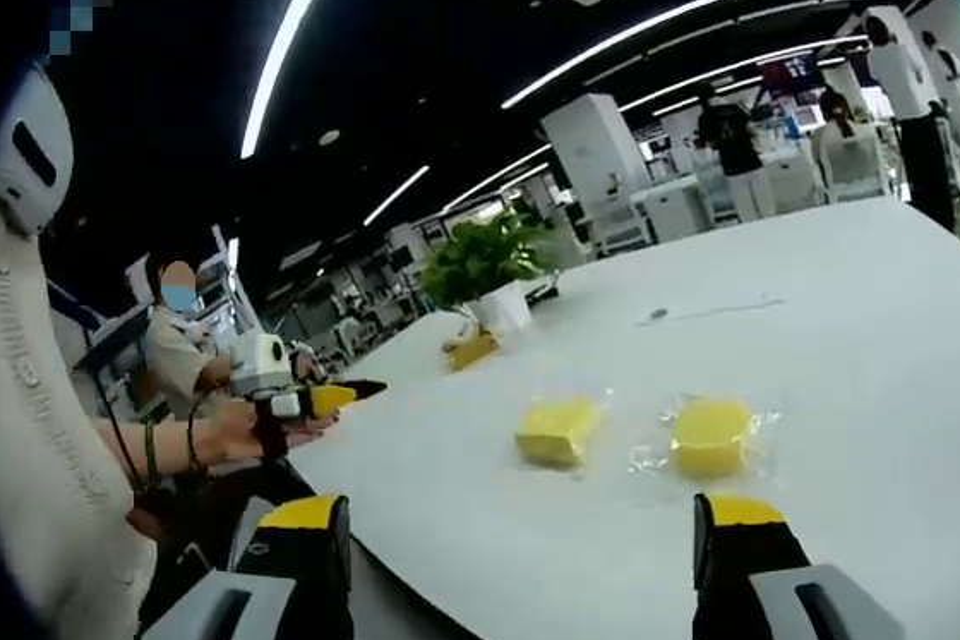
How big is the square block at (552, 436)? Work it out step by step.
Physical size ≈ 8.9 cm
Edges: (541, 465), (567, 400)
Size in pixels = sqrt((567 - 541)^2 + (465 - 400)^2) = 70 px
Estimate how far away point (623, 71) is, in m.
4.573
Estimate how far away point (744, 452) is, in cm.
27.8
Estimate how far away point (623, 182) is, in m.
5.110
